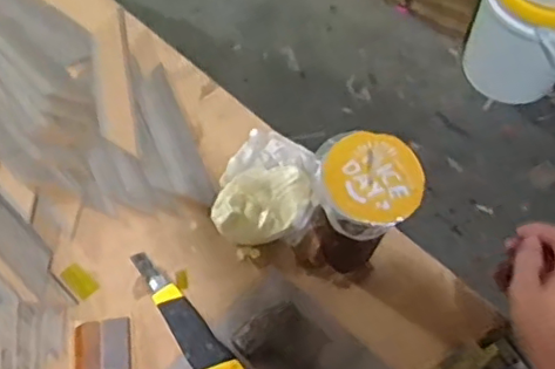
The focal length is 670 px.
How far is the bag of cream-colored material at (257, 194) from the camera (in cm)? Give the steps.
Edges: (254, 128), (254, 246)
Real size ≈ 13.5 cm
Size in the image = 246 - 128 = 118 px
Depth = focal length × real size / size in the image = 670 × 13.5 / 118 = 76.7 cm
